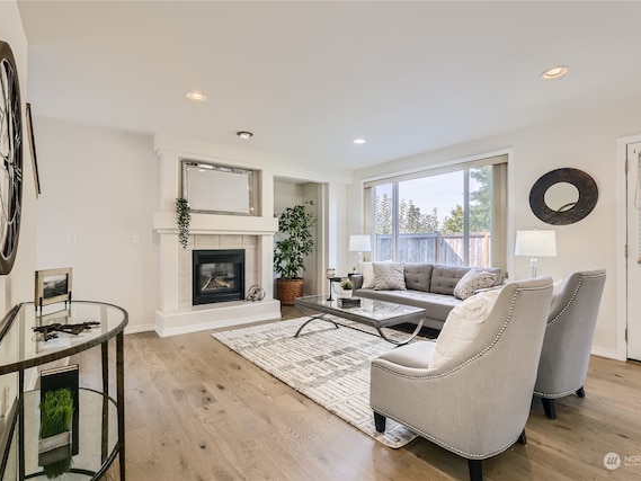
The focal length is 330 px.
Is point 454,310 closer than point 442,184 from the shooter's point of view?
Yes

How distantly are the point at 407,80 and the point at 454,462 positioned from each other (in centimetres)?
263

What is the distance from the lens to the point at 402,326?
172 inches

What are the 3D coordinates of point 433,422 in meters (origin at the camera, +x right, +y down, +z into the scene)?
(0.55, 0.90, 1.60)

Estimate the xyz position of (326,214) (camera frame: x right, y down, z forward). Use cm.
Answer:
(11, -48, 602)

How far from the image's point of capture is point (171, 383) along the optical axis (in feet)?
8.69

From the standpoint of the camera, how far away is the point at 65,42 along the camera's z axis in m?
2.17

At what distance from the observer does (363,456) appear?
1.74 m

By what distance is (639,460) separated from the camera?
1.69 m

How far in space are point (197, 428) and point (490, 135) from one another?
4.28 meters

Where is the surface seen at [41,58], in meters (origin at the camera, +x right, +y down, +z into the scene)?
(-1.97, -1.29, 2.36)

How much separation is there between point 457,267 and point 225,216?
10.5 feet

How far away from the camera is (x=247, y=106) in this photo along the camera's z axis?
3194mm

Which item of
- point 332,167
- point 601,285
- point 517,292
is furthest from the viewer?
point 332,167

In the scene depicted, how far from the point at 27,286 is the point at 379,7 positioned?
9.24 ft

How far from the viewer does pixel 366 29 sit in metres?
2.01

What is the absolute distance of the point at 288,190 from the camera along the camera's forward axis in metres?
6.51

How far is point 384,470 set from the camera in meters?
1.64

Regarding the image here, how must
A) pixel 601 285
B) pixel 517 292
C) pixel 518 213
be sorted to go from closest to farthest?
pixel 517 292, pixel 601 285, pixel 518 213

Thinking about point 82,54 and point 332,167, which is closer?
point 82,54

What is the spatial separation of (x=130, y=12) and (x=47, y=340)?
180 cm

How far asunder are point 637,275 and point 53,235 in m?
5.90

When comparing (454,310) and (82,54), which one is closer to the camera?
(454,310)
